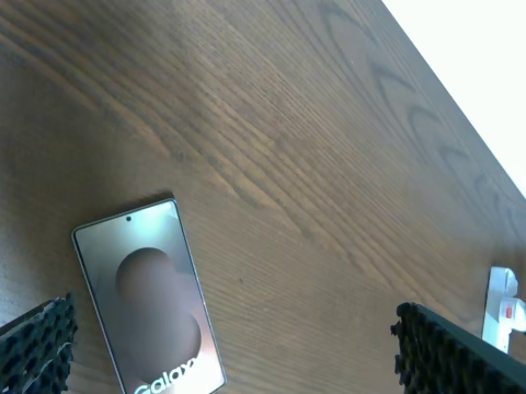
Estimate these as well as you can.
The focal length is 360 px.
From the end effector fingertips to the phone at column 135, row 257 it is 17.8 cm.
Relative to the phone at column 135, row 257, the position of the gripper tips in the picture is lower.
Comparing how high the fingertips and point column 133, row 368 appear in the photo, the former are higher.
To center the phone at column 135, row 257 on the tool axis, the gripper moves 7.7 cm to the left and 7.9 cm down.
